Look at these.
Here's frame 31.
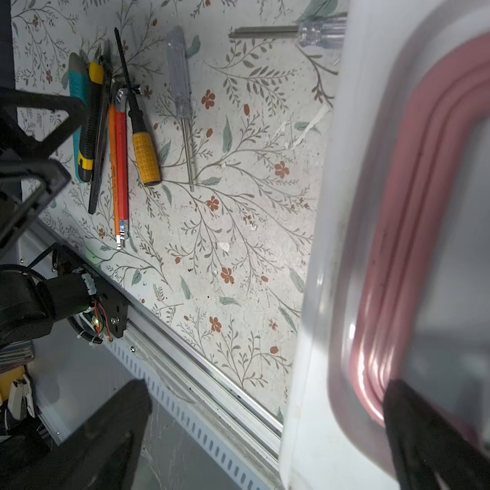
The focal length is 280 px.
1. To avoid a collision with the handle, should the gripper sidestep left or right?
right
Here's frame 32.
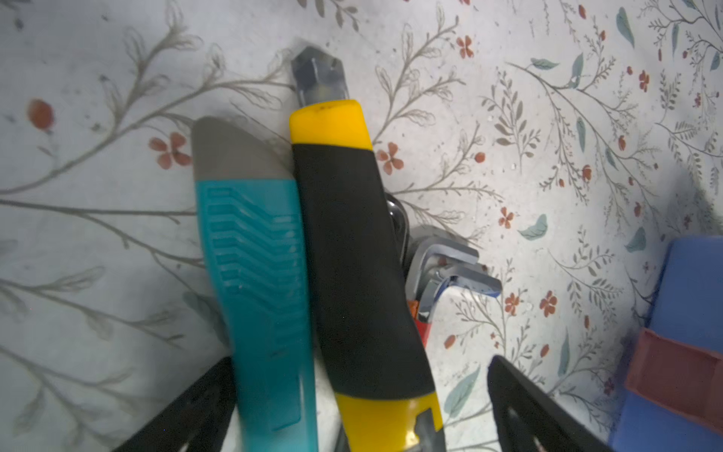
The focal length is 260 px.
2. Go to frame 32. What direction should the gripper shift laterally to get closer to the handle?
left
